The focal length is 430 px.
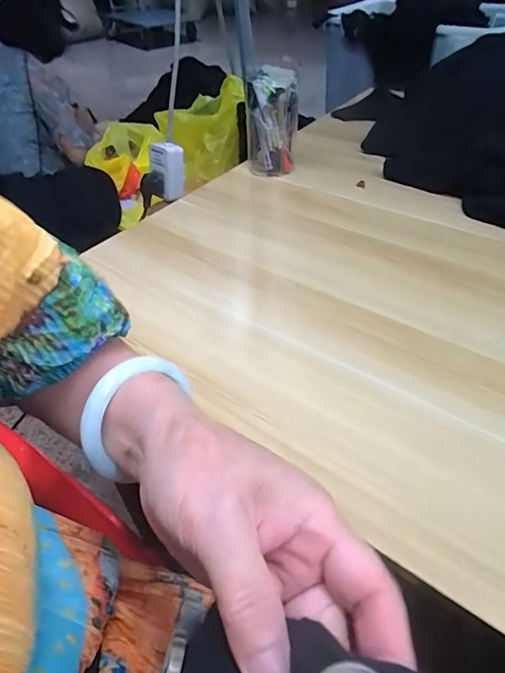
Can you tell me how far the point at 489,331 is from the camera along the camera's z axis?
1.460ft

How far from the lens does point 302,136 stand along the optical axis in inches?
32.89

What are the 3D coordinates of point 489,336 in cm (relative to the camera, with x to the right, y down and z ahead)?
(24.4, 0.0, 43.9)

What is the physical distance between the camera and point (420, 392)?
1.279 ft

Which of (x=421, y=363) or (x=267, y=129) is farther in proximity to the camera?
(x=267, y=129)

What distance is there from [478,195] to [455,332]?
0.27 m

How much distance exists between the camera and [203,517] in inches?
5.79

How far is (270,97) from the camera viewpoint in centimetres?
66.4

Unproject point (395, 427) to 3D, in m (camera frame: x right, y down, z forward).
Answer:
(0.122, 0.077, 0.363)

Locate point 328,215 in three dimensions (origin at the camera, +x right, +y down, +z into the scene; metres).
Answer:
(0.111, -0.178, 0.627)

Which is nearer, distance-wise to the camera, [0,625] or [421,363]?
[0,625]

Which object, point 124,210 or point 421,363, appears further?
point 124,210

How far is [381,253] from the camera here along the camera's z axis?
0.56m

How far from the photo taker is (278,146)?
0.70 meters

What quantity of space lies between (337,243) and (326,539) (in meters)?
0.48

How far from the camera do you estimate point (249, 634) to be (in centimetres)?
13.2

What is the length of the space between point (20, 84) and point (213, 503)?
5.479 feet

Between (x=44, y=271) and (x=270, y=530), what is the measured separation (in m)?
0.15

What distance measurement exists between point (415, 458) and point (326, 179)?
51.9cm

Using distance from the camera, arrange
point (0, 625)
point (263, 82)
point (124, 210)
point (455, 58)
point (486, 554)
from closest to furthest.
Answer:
point (0, 625), point (486, 554), point (263, 82), point (455, 58), point (124, 210)

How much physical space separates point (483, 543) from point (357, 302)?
0.879ft

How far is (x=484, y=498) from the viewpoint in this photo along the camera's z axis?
319mm

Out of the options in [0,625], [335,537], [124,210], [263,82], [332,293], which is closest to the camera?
[335,537]
